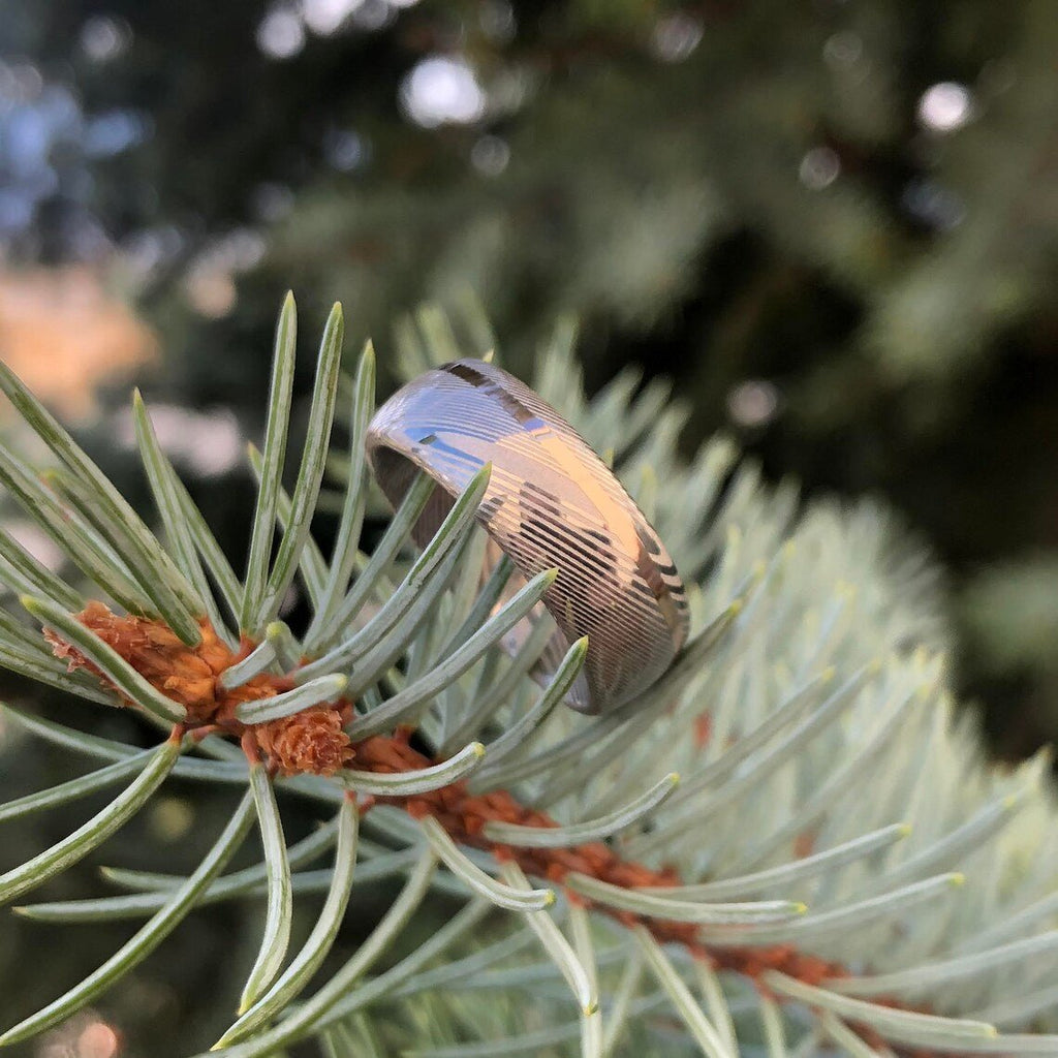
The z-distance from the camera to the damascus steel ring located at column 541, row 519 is 6.9 centimeters.
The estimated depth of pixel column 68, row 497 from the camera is 6.4 centimeters.
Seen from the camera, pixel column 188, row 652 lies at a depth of 6.7 centimeters.
